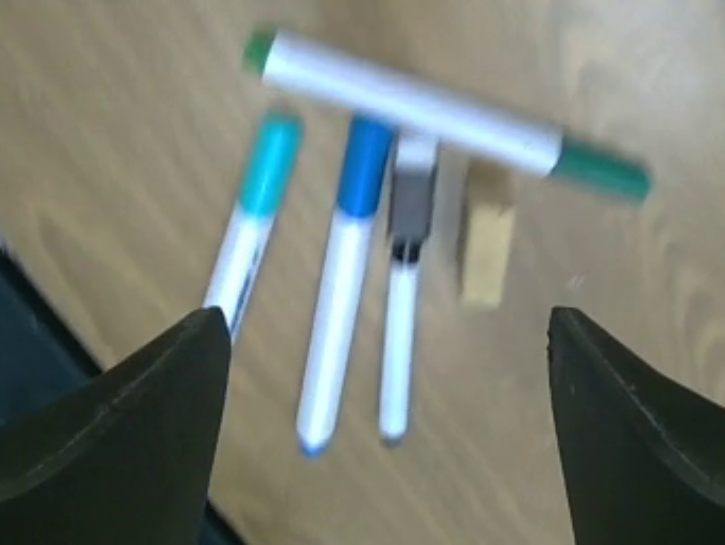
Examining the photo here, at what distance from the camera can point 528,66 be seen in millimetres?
234

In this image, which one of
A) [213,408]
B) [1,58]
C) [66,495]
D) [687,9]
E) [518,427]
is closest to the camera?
[66,495]

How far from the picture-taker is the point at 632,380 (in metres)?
0.104

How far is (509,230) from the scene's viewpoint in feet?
0.775

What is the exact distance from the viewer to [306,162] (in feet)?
0.828

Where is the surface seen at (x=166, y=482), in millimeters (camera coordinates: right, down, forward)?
(-25, 27, 113)

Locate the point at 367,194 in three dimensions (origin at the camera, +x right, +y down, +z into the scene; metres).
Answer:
(0.002, -0.023, 0.247)

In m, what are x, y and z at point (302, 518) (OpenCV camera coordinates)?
(-0.022, 0.093, 0.324)

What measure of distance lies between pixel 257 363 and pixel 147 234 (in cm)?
5.8

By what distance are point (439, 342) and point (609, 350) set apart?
0.166 metres

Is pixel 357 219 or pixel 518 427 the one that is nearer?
pixel 357 219

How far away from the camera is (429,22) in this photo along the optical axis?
0.229m

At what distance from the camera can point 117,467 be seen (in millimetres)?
95

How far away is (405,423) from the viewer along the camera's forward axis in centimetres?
29.1

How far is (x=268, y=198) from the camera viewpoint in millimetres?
250

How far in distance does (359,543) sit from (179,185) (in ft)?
0.520

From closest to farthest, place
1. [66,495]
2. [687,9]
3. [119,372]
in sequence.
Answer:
[66,495]
[119,372]
[687,9]

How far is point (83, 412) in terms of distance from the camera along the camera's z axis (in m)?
0.100

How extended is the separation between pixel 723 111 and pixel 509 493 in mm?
158

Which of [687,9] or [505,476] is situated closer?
[687,9]

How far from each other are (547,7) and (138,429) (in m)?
0.172

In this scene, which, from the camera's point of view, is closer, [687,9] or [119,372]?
[119,372]

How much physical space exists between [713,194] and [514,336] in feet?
0.259
